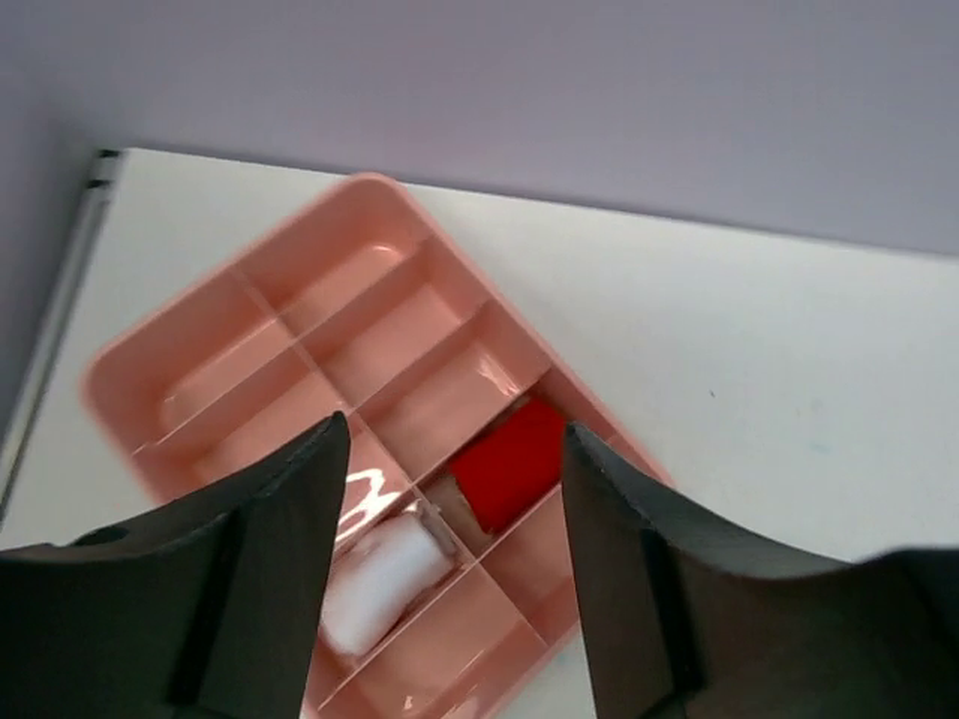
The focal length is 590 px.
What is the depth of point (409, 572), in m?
0.352
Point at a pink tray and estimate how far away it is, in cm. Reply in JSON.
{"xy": [357, 313], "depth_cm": 41.8}
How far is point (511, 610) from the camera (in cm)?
39.4
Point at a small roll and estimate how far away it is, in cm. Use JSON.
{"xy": [397, 560], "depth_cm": 35.5}
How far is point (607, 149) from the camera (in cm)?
42.6
